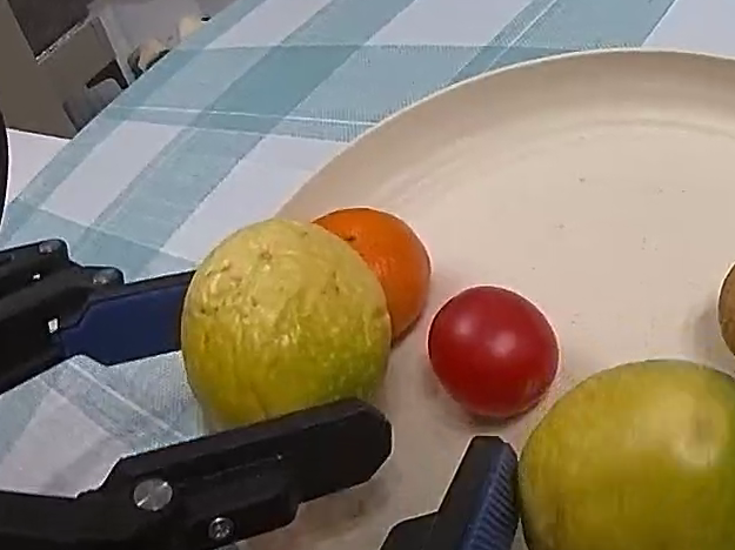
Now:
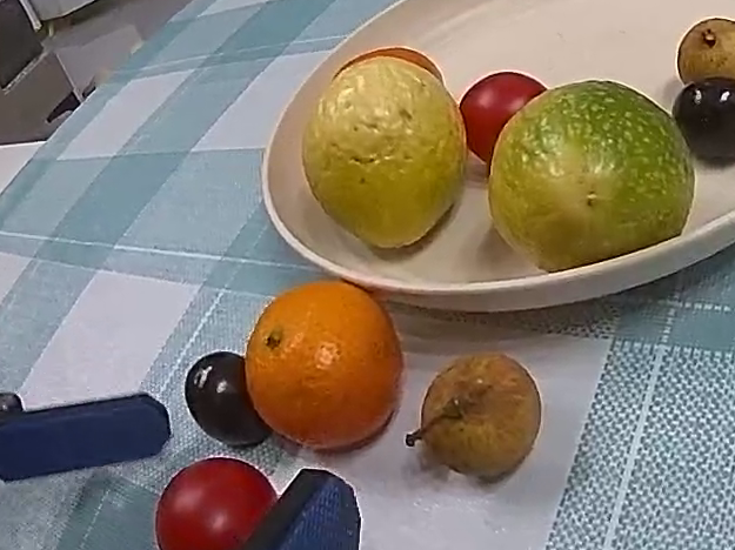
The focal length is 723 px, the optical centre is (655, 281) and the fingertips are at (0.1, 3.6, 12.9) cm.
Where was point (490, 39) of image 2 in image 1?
[499, 175]
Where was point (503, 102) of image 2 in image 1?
[486, 335]
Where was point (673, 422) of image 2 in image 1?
out of view
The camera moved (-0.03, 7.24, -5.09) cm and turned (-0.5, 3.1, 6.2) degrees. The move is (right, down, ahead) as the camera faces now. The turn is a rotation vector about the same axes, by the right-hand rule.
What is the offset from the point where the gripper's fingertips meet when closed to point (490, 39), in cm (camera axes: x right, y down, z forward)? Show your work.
Match in image 1: (499, 175)
Lens distortion: too large to triangulate
Depth by eye ≈ 29.3 cm
Right of the camera ≈ -7.1 cm
Down from the camera ≈ -10.4 cm
From the fingertips = (right, down, depth) - fingertips = (-7.1, -10.4, 29.3) - (0.1, 3.6, 12.9) = (-7.2, -14.0, 16.4) cm
Between the fingers? no
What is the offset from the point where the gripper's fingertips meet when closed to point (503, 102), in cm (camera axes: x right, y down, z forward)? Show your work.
Match in image 1: (486, 335)
Lens distortion: small
Without the rotation = (486, 335) rotated by (0.5, -3.1, -6.2) degrees = (451, 350)
Disparity in y = 350 - 102 = 248 px
Pixels from centre = 350 - 281 = 69 px
Depth = (focal length × move down - pixels from centre × move ahead) / disparity = (723 × 7.24 - 69 × (-5.09)) / 248 = (5234.52 - (-351.21)) / 248 = 5585.73 / 248 = 22.5 cm
Right of the camera ≈ -4.9 cm
Down from the camera ≈ -5.8 cm
From the fingertips = (right, down, depth) - fingertips = (-4.9, -5.8, 22.5) - (0.1, 3.6, 12.9) = (-5.0, -9.4, 9.6) cm
Between the fingers? no
